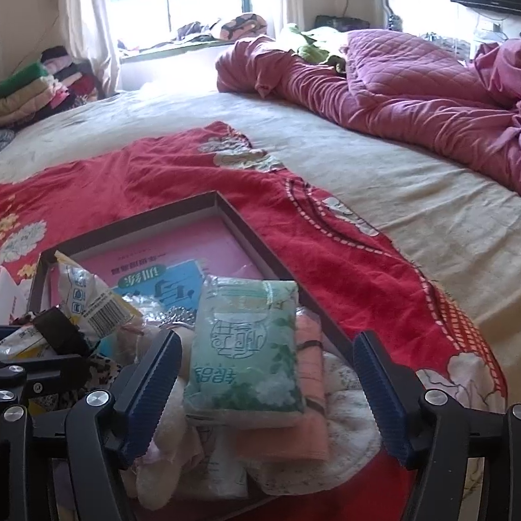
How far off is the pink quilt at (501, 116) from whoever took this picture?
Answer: Approx. 48.2cm
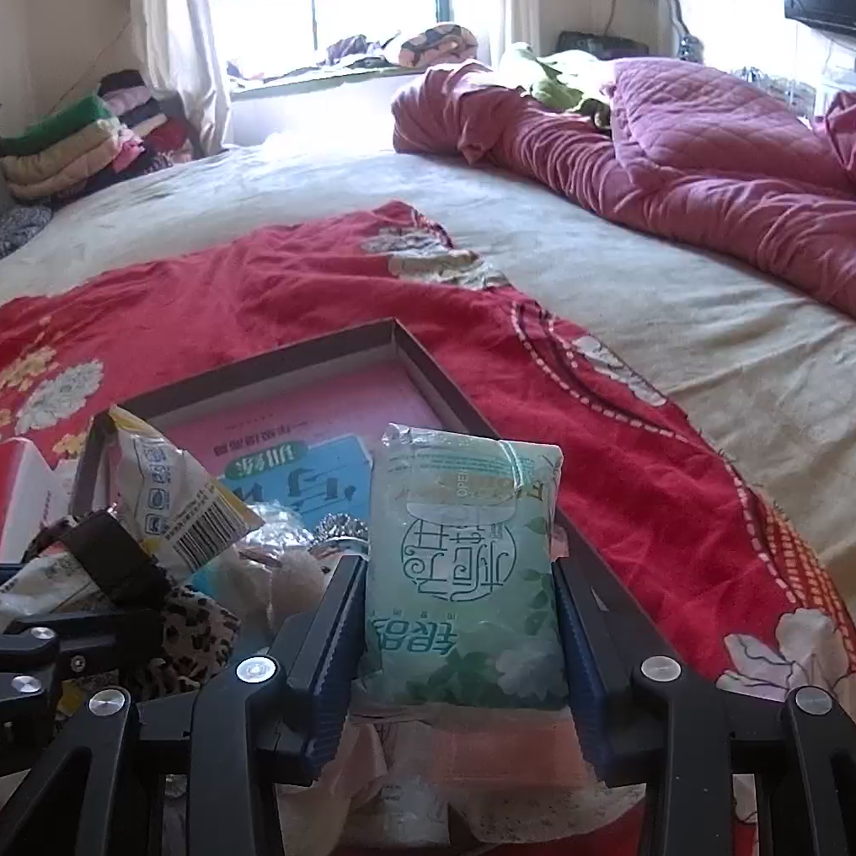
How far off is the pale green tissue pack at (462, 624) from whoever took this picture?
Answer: Approx. 9.8cm
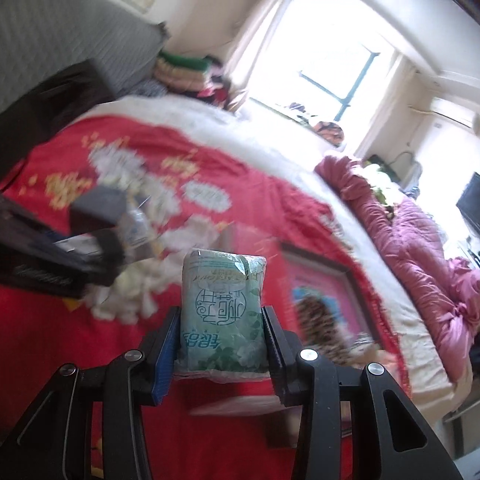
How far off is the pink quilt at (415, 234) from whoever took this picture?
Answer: Approx. 71.6cm
